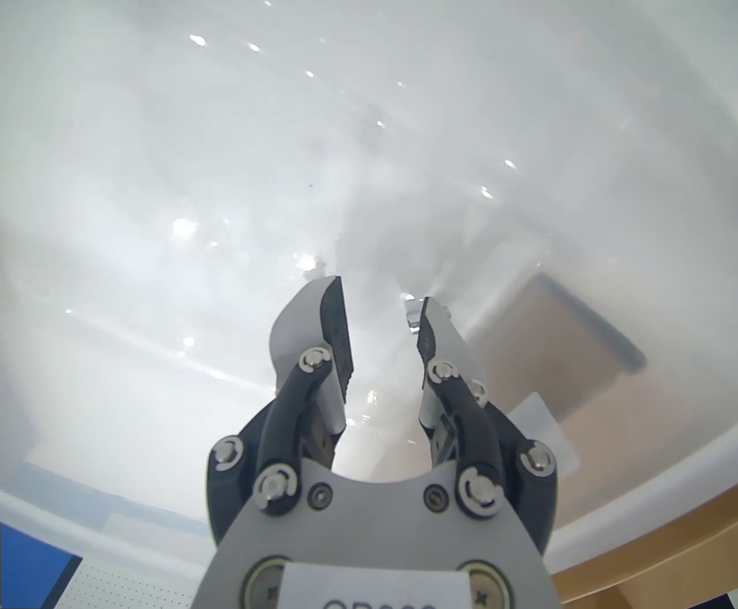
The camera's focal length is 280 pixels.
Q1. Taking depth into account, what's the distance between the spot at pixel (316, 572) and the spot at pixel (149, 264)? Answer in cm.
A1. That's roughly 15.3 centimeters.

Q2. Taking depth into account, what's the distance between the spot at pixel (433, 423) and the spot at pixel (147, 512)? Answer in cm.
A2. That's roughly 39.1 centimeters.

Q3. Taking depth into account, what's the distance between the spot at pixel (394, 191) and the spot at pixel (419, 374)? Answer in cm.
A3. That's roughly 10.6 centimeters.

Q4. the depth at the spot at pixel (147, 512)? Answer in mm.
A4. 292 millimeters, roughly.

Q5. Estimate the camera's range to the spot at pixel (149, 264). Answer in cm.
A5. Roughly 13.7 centimeters.

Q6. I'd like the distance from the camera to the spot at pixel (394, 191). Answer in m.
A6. 0.118 meters.

